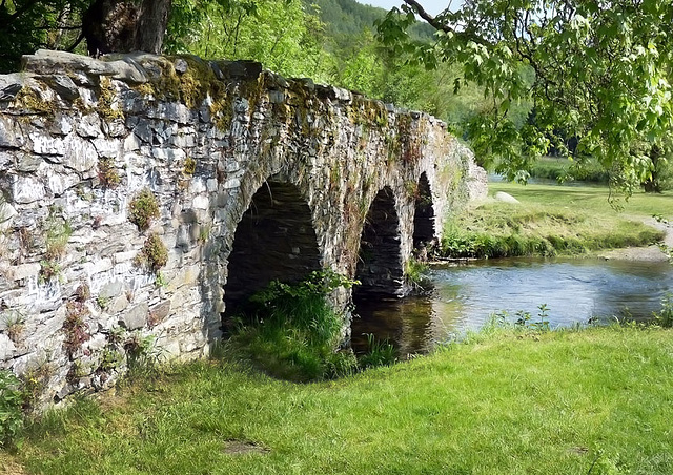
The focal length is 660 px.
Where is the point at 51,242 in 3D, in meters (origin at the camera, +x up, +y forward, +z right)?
(-0.03, 4.02, -1.73)

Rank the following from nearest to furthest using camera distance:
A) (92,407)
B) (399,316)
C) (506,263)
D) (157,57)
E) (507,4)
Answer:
(92,407)
(157,57)
(507,4)
(399,316)
(506,263)

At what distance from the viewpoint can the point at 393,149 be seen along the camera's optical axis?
1130 centimetres

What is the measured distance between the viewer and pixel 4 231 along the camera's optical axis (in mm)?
3668

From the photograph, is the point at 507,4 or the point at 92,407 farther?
the point at 507,4

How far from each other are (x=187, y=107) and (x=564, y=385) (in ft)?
12.8

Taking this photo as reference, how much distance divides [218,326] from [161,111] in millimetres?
2160

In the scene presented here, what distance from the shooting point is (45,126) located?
392 centimetres

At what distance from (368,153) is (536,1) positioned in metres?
3.85

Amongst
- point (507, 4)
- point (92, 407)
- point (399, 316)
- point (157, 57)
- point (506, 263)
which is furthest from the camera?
point (506, 263)

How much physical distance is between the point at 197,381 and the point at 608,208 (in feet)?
69.8

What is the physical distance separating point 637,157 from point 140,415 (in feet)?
16.0

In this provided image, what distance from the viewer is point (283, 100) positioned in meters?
6.89

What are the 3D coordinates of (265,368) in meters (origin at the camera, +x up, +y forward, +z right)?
(-1.29, 6.51, -0.70)

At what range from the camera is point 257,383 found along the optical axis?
550 centimetres

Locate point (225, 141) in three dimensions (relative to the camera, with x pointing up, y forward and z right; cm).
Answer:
(87, 598, -100)

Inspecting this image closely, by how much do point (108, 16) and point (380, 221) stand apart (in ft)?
22.5

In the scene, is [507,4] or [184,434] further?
[507,4]

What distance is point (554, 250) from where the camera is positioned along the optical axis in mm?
17547

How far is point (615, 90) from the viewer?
5.38 metres

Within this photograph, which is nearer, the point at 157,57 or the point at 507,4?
the point at 157,57

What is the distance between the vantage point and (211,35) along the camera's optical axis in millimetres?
16562

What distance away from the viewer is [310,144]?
7.64m
